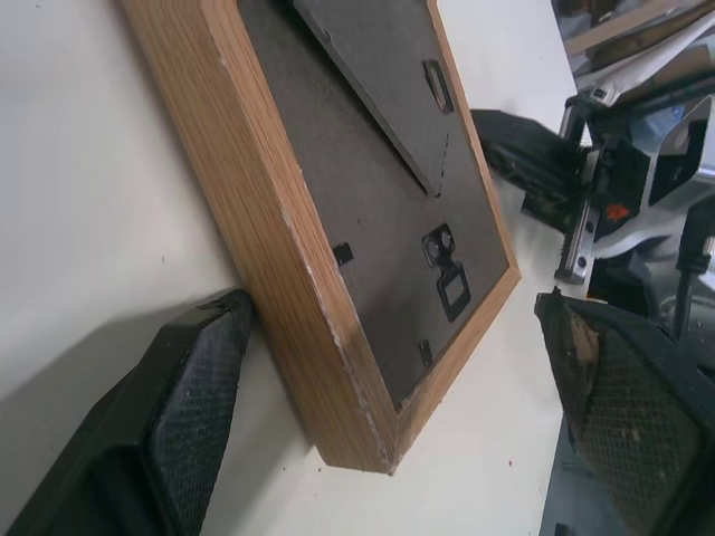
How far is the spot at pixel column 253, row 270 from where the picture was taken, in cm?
The spot at pixel column 253, row 270 sits about 9.5 centimetres away.
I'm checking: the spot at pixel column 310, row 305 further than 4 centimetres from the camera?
yes
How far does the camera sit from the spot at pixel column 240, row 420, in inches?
It's 3.8 inches away.
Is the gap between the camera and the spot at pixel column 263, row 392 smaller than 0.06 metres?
no
